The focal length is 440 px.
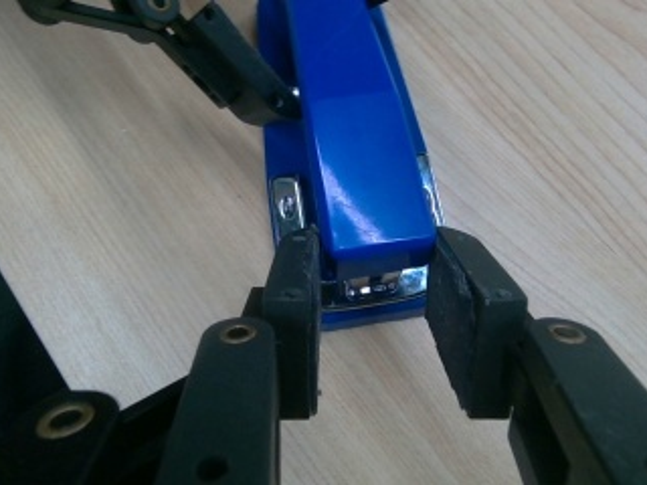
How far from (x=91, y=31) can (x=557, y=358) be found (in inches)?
8.24

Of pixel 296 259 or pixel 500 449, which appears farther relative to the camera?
pixel 500 449

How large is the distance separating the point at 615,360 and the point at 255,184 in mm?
127

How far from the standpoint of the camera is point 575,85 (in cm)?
16.5

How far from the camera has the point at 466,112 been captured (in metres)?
0.165

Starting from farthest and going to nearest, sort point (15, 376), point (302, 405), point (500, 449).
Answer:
1. point (15, 376)
2. point (500, 449)
3. point (302, 405)

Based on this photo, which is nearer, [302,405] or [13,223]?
[302,405]

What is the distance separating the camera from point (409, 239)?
0.292ft

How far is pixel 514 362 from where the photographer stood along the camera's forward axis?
2.86 inches

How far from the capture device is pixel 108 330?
0.152m

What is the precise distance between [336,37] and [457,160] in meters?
0.070

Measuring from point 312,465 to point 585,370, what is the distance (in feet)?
0.327

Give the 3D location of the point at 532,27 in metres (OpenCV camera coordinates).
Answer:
(0.085, -0.087, 0.173)

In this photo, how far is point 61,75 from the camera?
0.596ft

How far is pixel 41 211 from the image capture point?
0.166 metres

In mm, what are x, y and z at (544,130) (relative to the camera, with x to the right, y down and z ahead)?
(83, -42, 161)

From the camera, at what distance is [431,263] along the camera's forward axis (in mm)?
93

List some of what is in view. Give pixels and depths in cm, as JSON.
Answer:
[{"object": "stapler", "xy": [358, 130], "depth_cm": 9.5}]
